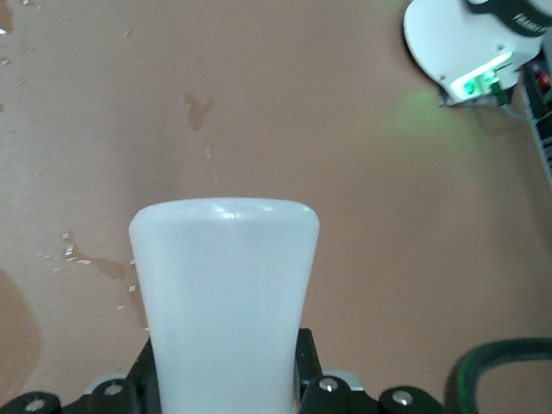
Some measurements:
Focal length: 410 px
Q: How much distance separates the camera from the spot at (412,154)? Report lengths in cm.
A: Approximately 53.6 cm.
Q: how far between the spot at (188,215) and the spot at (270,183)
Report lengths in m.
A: Approximately 0.310 m.
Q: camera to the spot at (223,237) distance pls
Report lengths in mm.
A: Approximately 120 mm.
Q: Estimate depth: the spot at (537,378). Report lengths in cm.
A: Approximately 54.5 cm.
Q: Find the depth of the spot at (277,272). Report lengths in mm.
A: Approximately 126 mm.
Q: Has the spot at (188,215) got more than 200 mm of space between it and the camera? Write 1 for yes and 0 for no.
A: 0
